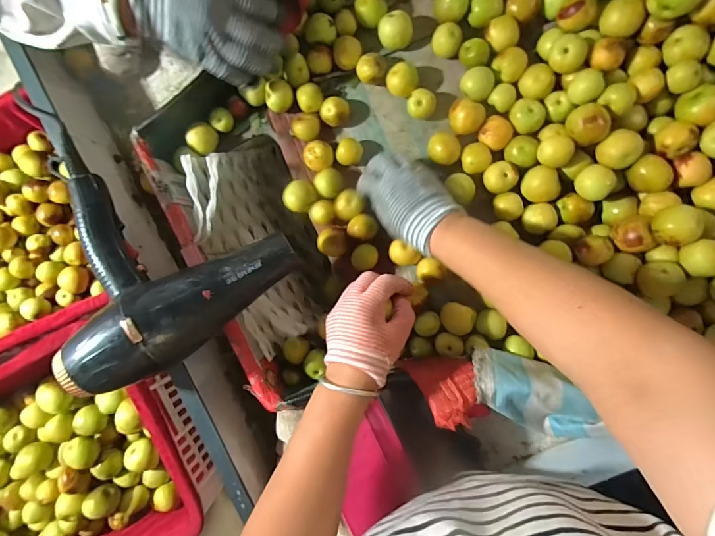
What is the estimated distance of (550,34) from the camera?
0.429 m

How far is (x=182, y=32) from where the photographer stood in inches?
14.79

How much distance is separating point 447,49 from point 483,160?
0.137 m

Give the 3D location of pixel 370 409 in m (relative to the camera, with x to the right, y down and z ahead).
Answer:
(0.016, 0.172, 0.458)

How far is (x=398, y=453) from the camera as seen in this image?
1.502 ft

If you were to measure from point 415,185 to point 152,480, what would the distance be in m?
0.609

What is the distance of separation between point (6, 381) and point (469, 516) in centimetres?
70.1

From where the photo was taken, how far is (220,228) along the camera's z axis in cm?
49.6

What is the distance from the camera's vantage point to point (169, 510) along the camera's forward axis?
1.891 feet

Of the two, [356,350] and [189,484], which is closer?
[356,350]

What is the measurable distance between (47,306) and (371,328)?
0.577m

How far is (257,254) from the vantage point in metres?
0.390

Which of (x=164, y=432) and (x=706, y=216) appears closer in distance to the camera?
(x=706, y=216)

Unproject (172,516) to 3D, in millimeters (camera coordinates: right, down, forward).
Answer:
(-278, 374, 567)

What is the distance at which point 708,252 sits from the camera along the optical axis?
359mm

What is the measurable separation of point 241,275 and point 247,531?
8.98 inches

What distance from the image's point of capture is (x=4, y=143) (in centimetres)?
60.8

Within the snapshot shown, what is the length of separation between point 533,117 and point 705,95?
0.155 m

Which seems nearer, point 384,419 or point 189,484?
point 384,419

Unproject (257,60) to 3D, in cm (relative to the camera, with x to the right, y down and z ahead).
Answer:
(-10.9, -22.7, 41.2)

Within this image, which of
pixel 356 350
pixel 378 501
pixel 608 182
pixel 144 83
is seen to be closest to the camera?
pixel 356 350

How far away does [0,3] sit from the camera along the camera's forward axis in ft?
1.165

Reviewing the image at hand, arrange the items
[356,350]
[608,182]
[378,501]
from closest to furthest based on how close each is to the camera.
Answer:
[356,350], [608,182], [378,501]
